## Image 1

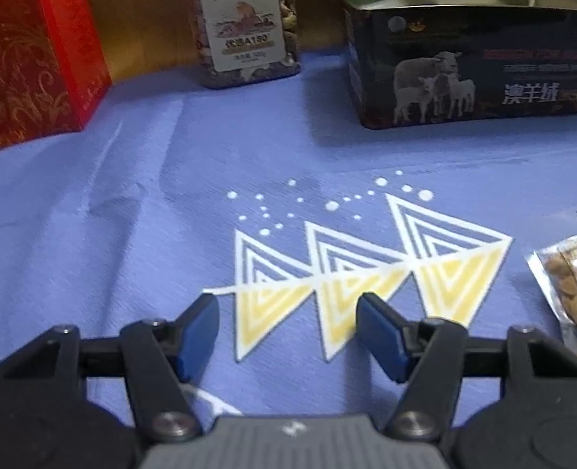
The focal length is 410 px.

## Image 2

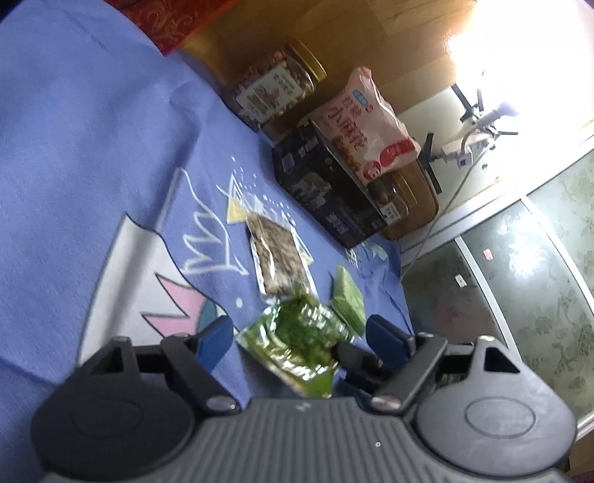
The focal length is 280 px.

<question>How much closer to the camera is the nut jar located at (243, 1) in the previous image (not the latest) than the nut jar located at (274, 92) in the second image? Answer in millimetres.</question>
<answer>94</answer>
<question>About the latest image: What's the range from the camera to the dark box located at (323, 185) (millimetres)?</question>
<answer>396</answer>
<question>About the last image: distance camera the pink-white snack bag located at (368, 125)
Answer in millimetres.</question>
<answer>482</answer>
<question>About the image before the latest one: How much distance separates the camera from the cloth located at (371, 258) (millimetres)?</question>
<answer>186</answer>
